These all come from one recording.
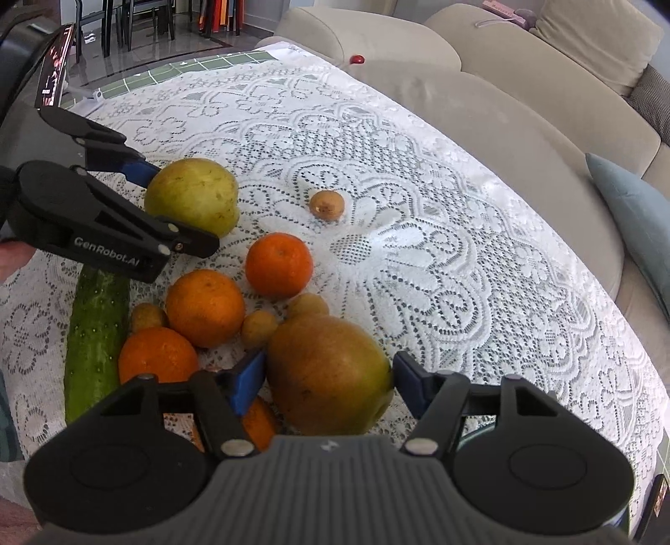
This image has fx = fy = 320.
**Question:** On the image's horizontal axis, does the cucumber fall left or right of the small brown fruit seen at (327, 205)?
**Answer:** left

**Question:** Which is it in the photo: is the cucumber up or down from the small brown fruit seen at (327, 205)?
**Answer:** down

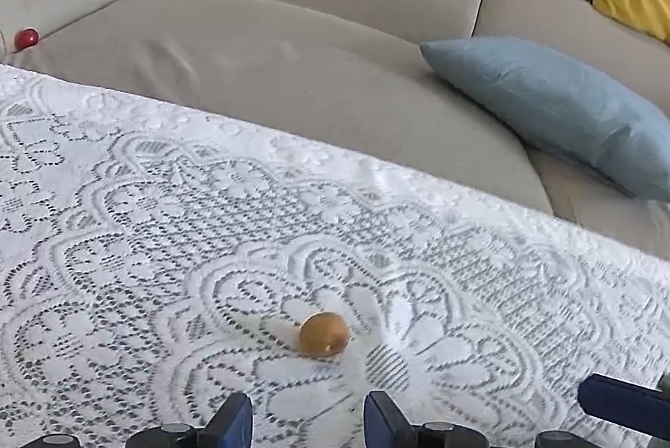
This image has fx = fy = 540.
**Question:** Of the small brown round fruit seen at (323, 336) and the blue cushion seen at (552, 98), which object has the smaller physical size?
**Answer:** small brown round fruit

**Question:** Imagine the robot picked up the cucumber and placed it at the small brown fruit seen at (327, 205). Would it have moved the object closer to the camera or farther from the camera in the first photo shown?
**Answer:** farther

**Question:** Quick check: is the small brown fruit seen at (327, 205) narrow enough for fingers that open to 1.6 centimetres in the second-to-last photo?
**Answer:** no

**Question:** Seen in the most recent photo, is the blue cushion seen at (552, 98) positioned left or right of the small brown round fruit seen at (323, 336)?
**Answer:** right

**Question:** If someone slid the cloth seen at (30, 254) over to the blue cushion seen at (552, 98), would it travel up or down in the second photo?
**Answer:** up

